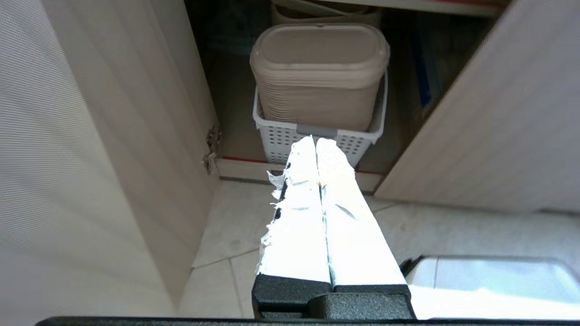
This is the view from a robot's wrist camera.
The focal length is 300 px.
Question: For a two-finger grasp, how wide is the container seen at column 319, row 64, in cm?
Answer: About 23 cm across.

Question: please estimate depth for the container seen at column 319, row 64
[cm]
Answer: That's 49 cm.

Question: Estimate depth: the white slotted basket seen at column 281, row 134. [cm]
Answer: Looks like 61 cm.

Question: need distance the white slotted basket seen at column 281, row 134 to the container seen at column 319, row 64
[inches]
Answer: That's roughly 7 in.

